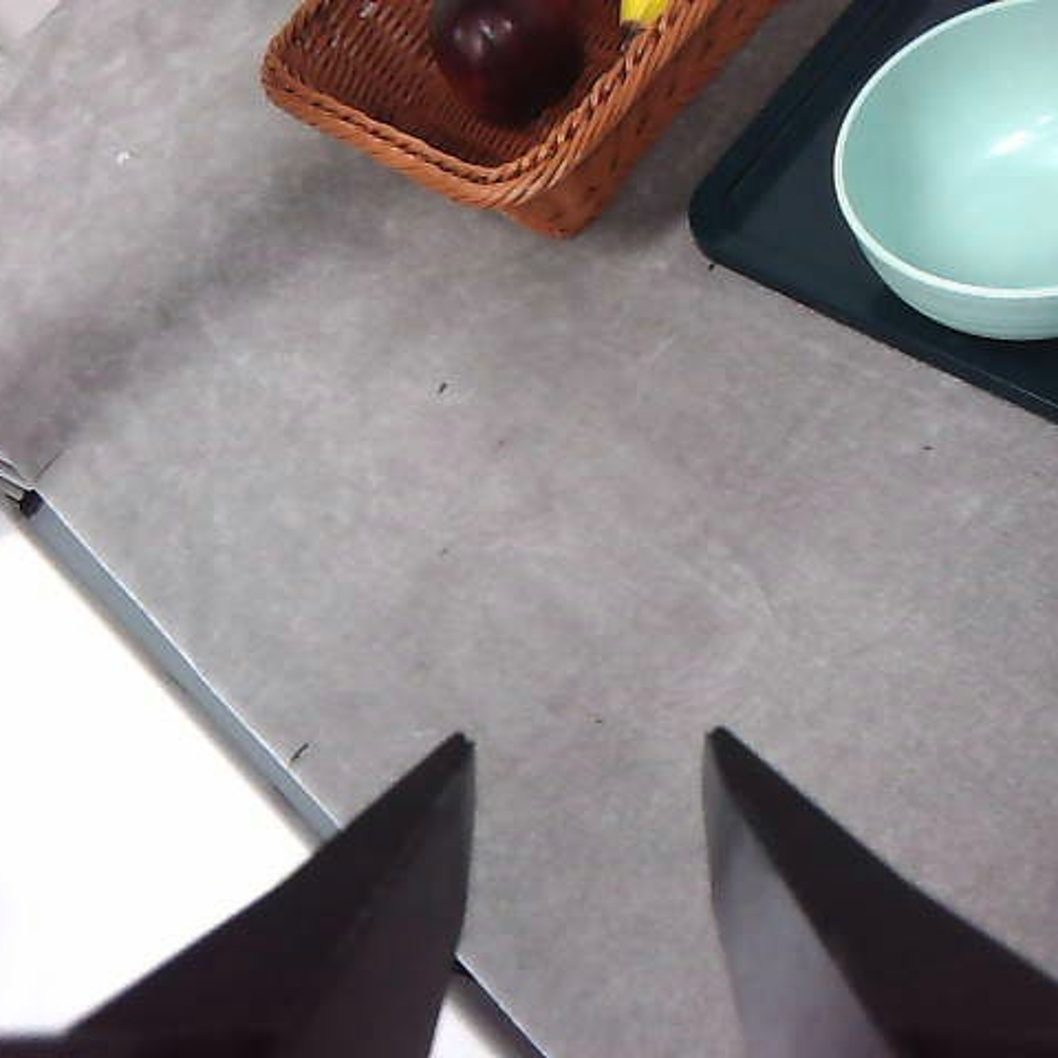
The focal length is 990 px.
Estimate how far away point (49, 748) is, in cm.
41.0
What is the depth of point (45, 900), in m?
0.38
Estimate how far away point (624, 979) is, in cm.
29.8
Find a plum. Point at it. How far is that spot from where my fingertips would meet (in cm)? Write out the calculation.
Where the fingertips would meet: at (591, 764), depth ≈ 12.3 cm
Plum: at (503, 49), depth ≈ 42.8 cm
Forward = object depth - fingertip depth = 42.8 - 12.3 = 30.5 cm
Right of the fingertips ≈ -3.5 cm
Down from the fingertips ≈ -23.4 cm
Distance = sqrt(forward^2 + right^2 + down^2) = sqrt(30.5^2 + (-3.5)^2 + (-23.4)^2) = 38.6 cm
